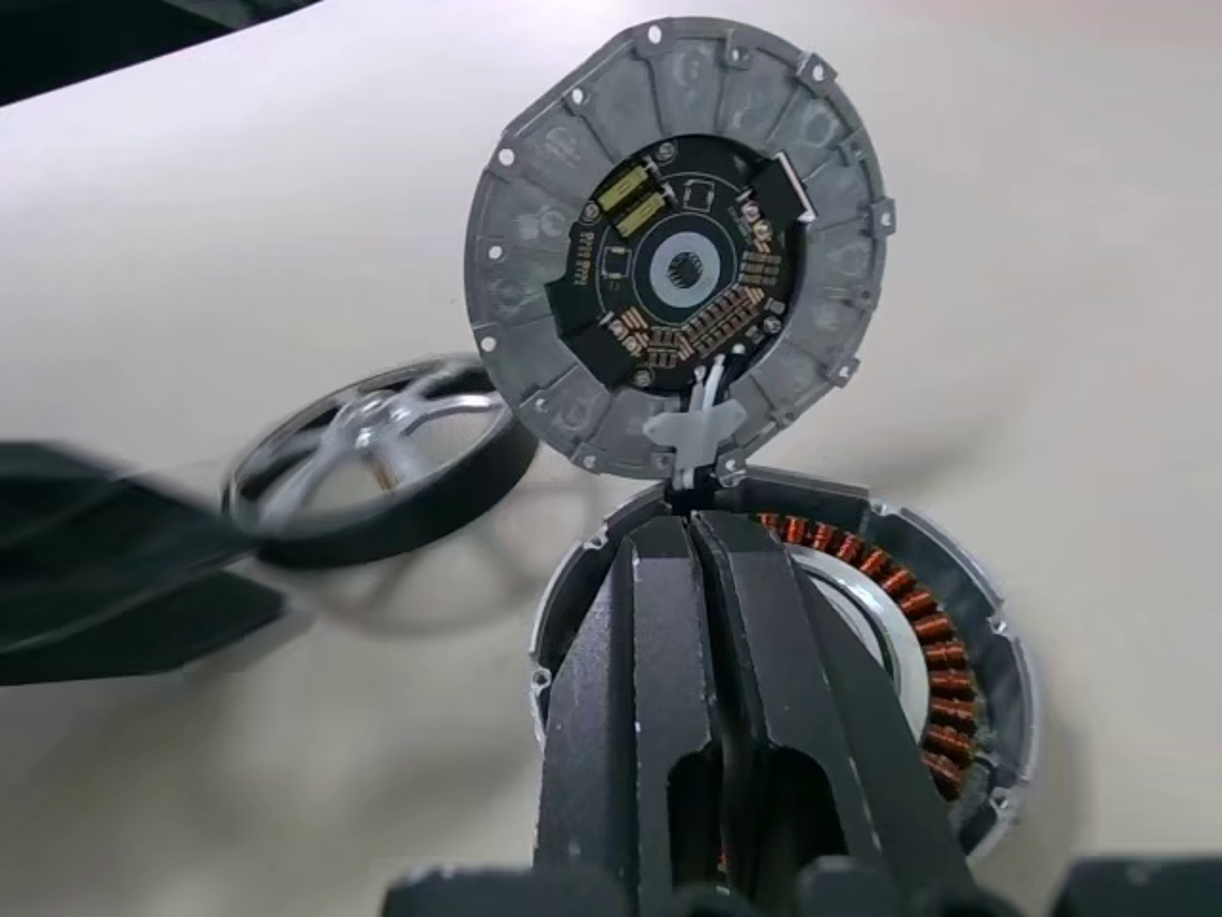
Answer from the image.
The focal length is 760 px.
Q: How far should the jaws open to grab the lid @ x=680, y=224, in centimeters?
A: 9.2cm
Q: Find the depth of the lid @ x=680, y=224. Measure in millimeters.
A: 155mm
